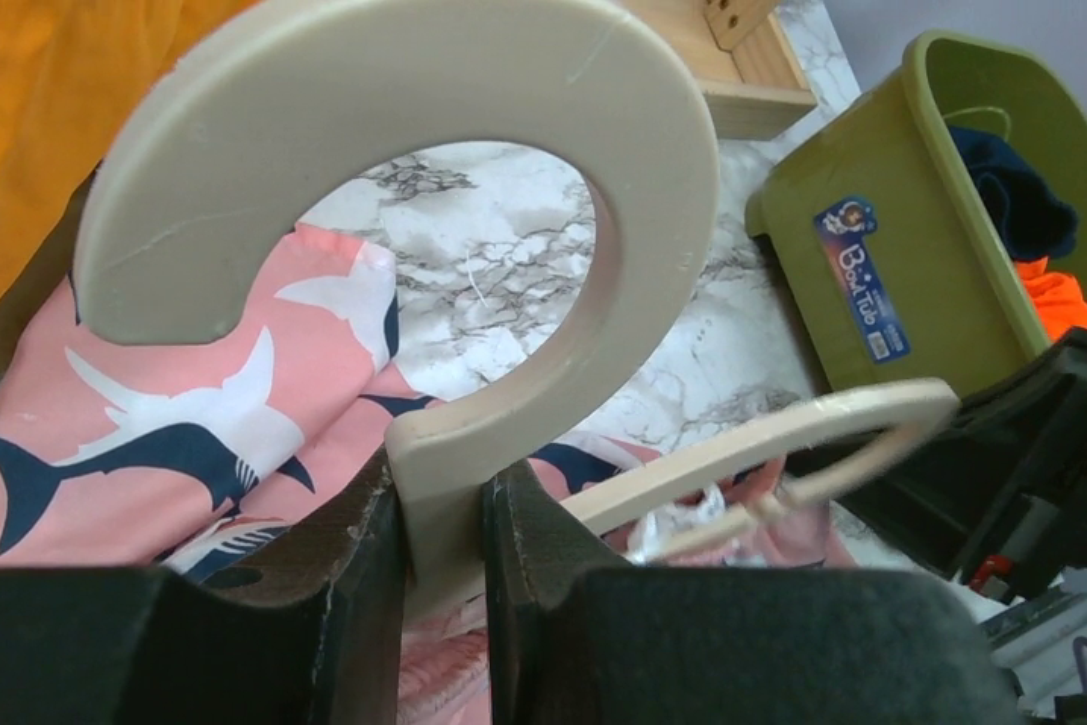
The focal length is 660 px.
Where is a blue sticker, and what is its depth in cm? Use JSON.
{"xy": [845, 223], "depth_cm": 47.6}
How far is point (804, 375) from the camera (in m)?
0.536
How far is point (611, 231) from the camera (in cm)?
9.1
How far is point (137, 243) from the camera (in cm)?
7.2
